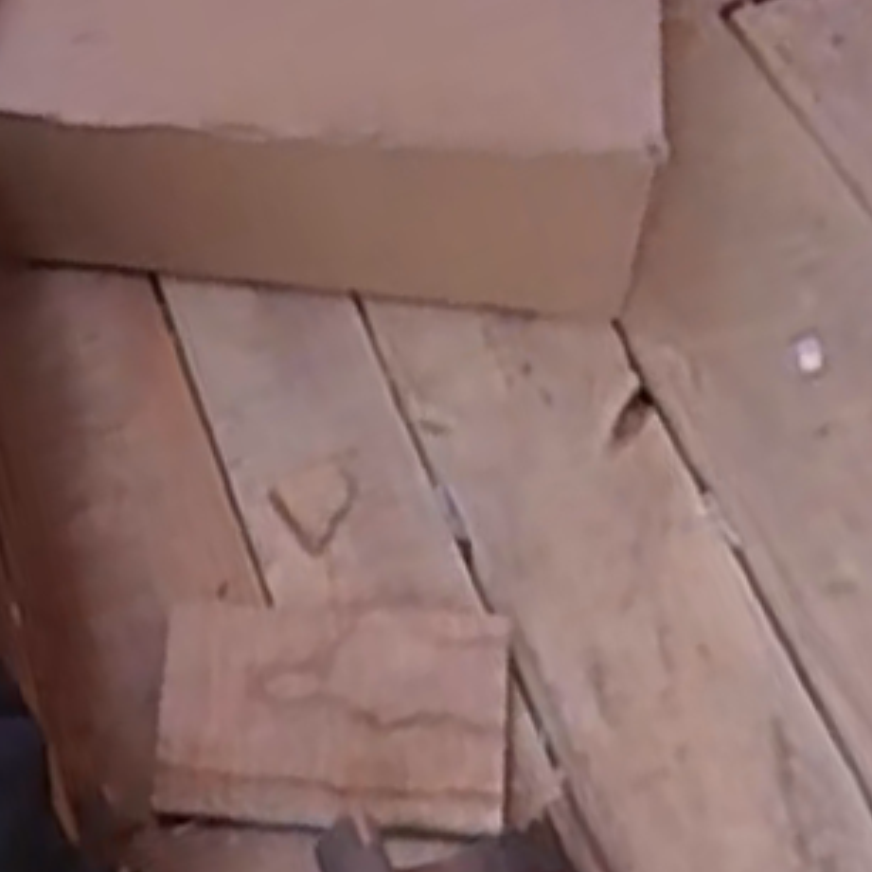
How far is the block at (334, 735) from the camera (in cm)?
59.1
